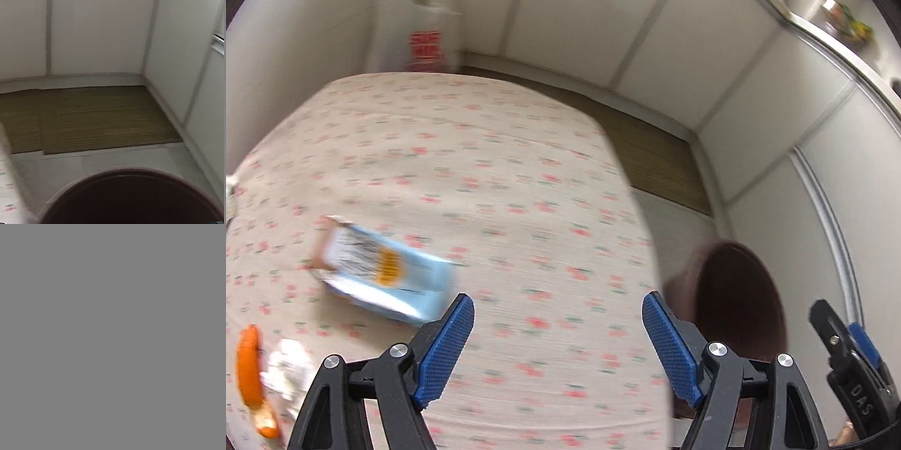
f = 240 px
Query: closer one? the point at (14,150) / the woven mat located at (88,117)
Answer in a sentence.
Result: Looking at the point at (14,150) and the woven mat located at (88,117), what sits nearer the lens is the point at (14,150).
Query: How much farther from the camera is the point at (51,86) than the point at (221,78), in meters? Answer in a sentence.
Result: The distance from the camera to the point at (51,86) exceeds that to the point at (221,78) by 0.430 m.
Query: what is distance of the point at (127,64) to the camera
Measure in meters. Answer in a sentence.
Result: The distance between the lens and the point at (127,64) is 1.023 m.
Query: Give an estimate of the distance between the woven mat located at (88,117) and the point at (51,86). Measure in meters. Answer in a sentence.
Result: The estimated distance from the point at (51,86) to the woven mat located at (88,117) is 0.236 m.
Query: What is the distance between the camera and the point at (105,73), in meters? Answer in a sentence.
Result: In this image, the depth of the point at (105,73) is roughly 1.026 m.
